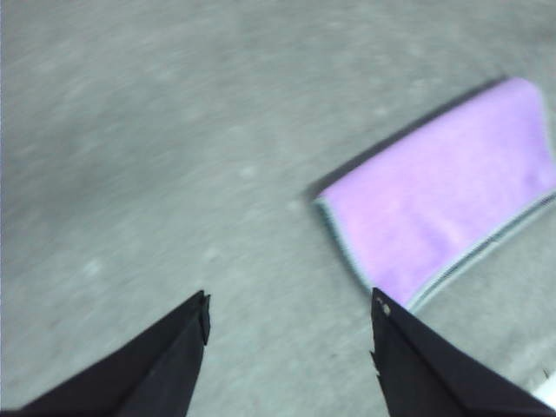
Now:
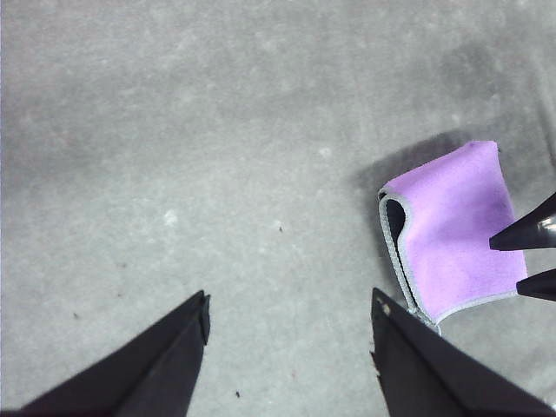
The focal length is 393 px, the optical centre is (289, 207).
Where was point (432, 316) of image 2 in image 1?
hidden
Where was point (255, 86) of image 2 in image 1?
[162, 119]
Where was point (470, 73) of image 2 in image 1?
[386, 64]
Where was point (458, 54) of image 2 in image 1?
[369, 47]
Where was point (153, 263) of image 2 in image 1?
[84, 317]
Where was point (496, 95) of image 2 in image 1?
[418, 80]
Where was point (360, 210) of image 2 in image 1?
[297, 223]
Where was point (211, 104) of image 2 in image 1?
[118, 146]
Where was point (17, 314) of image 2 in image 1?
out of view
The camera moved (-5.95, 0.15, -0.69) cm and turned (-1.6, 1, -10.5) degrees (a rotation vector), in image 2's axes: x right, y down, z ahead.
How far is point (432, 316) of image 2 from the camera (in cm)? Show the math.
Same point in image 1: hidden, so can't triangulate
Estimated depth ≈ 32.7 cm
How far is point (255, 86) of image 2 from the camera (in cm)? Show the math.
Same point in image 1: (162, 119)
Lens distortion: small
Without the rotation = (162, 119) rotated by (1.6, -1, 10.5) degrees = (173, 84)
Shift in x = 173 - 255 = -82 px
Pixels from centre = 173 - 289 = -116 px
Depth = (focal length × move right - pixels from centre × move ahead) / shift = (393 × (-5.95) - (-116) × (-0.69)) / (-82) = (-2338.35 - 80.04) / (-82) = -2418.39 / (-82) = 29.5 cm
